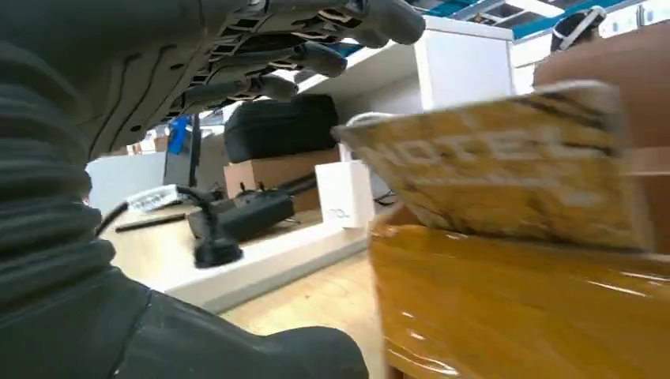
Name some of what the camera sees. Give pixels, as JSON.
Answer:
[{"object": "gold card", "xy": [506, 178]}]

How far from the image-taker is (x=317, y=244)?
0.316m

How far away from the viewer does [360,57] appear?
535 millimetres

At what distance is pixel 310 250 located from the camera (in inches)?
12.23
